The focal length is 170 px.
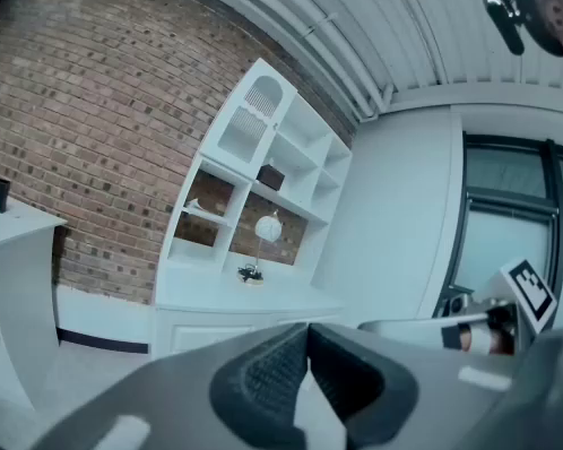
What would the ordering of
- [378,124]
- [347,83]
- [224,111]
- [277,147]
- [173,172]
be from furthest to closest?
[378,124]
[347,83]
[277,147]
[173,172]
[224,111]

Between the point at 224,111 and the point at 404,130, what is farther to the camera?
the point at 404,130

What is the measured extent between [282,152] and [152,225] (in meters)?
0.928

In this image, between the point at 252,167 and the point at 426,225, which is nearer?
the point at 252,167

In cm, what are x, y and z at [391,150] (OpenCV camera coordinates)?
(101.9, -72.6, 136.1)

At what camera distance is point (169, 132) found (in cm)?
86.8

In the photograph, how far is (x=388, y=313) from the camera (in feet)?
3.201

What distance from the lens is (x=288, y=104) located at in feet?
3.007

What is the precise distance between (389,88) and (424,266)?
1741 mm

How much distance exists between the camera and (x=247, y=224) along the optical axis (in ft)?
4.069

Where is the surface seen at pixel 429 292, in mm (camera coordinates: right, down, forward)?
(973, 440, 835)

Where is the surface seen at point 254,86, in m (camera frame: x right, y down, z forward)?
(-0.163, -0.760, 0.811)

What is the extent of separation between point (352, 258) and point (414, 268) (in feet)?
1.632

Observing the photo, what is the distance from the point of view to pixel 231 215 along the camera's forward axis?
94.9 centimetres

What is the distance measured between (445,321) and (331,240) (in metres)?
1.487

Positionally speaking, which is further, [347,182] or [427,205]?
[347,182]

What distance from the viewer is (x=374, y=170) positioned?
1429 mm

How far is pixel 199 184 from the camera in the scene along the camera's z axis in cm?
102.1

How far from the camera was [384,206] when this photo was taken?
4.136 feet

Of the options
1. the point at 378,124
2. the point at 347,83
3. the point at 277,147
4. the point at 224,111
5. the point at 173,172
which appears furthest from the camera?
the point at 378,124

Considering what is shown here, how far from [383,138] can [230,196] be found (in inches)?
61.57

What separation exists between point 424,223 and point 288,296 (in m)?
1.098

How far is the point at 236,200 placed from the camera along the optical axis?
37.76 inches
